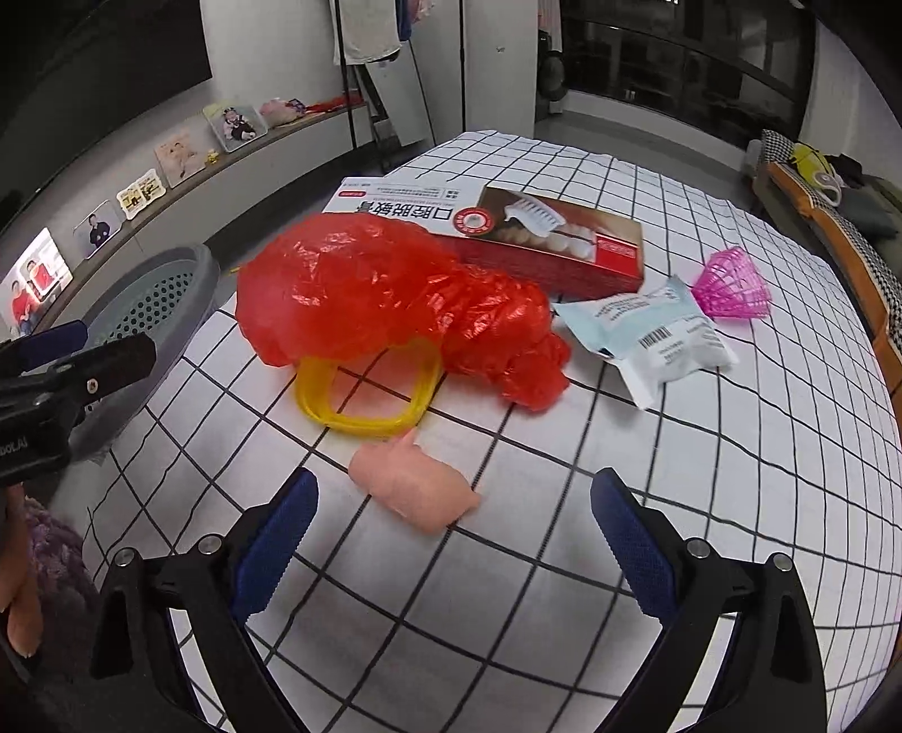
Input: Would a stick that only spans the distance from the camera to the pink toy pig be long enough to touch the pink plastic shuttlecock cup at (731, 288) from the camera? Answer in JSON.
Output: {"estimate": "no"}
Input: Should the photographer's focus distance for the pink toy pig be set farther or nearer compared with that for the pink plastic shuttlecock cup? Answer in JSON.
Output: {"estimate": "nearer"}
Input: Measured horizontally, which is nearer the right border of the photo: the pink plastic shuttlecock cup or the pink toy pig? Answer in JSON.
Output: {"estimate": "the pink plastic shuttlecock cup"}
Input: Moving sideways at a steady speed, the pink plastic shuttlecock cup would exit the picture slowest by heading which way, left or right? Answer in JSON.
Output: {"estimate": "left"}
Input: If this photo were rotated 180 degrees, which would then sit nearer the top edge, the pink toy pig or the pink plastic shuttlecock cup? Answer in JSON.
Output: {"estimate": "the pink toy pig"}
